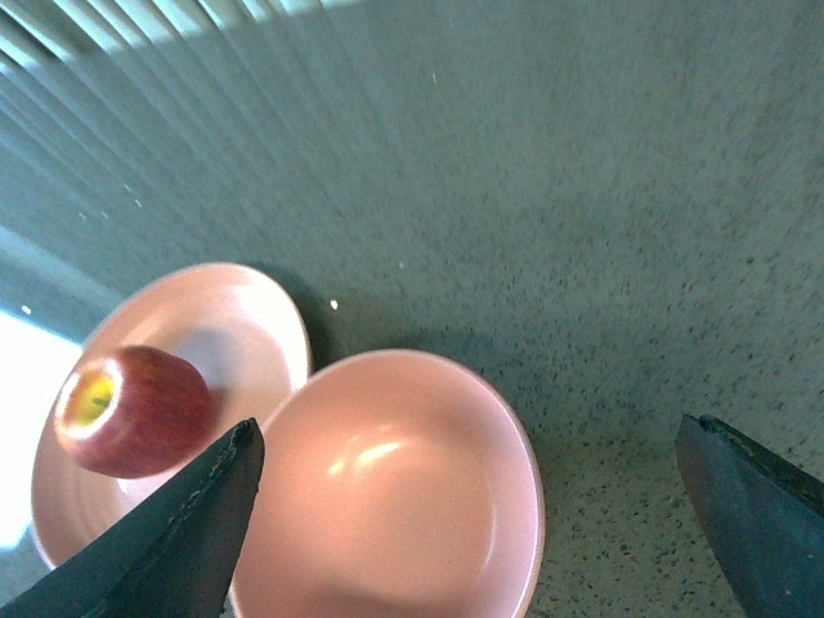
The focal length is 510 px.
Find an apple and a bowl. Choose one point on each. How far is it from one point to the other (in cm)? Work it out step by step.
Apple: pixel (135, 412), depth ≈ 26.5 cm
Bowl: pixel (522, 451), depth ≈ 19.2 cm
Difference across the image ≈ 18.5 cm
Depth difference = 26.5 - 19.2 = 7.3 cm
Distance = sqrt(difference across the image^2 + depth difference^2) = sqrt(18.5^2 + 7.3^2) = 19.9 cm
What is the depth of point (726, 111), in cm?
29.0
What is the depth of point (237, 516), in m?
0.089
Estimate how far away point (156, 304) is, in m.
0.364
